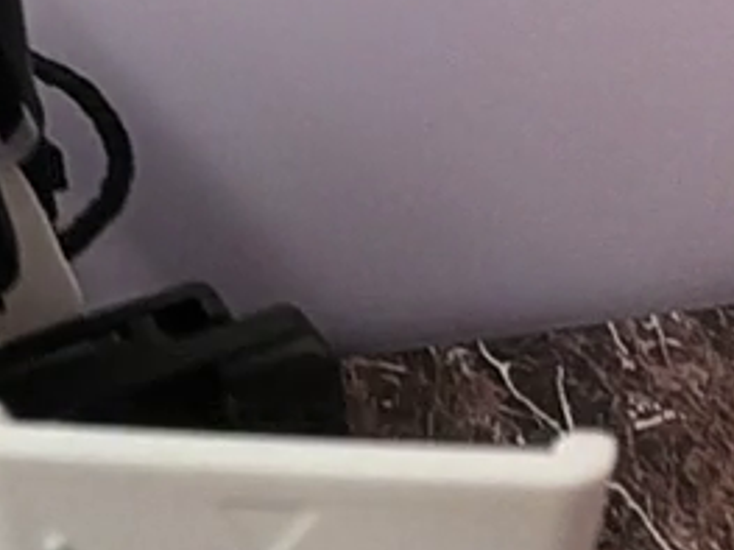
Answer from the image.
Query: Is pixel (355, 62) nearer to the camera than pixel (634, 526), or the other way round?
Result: pixel (634, 526)
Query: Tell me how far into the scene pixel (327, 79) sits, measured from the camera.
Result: 27.7 inches
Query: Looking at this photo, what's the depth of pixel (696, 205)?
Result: 32.9 inches
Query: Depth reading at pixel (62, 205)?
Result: 27.3 inches
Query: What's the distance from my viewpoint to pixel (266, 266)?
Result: 30.2 inches
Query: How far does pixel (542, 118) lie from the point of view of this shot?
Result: 29.9 inches
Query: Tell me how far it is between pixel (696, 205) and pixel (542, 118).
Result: 7.3 inches
